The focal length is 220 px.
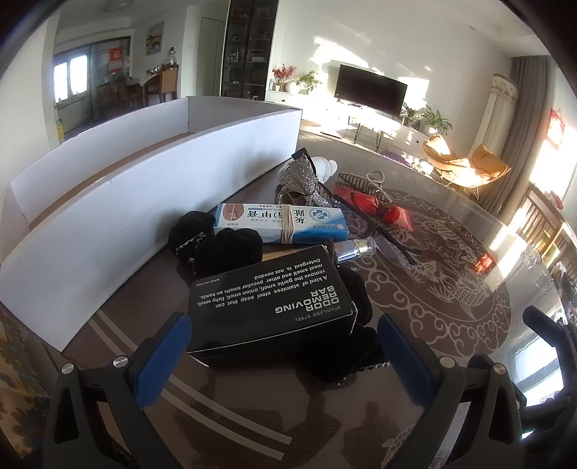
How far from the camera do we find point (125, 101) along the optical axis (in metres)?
2.803

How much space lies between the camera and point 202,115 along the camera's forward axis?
1.387 ft

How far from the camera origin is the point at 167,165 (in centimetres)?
16.7

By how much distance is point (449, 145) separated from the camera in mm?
2053

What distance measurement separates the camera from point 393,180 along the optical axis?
0.424m

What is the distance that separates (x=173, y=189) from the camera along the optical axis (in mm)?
189

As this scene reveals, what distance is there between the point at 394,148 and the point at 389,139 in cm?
13.5

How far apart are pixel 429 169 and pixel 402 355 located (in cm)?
281.2

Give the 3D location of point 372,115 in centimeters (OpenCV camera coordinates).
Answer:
(114.0, -170.5, 227.3)

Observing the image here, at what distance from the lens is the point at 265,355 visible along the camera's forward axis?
0.432 feet

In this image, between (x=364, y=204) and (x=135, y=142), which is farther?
(x=135, y=142)

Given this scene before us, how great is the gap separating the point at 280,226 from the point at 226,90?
371.5 cm

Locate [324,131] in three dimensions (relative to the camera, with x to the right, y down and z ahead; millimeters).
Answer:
(516, -1469, 2448)

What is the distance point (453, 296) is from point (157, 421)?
32.9cm

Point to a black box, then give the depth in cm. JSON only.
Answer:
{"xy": [271, 307], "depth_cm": 12.6}

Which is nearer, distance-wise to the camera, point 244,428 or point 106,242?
point 244,428

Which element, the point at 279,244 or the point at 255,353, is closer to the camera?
the point at 255,353

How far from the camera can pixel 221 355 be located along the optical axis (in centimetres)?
12.1
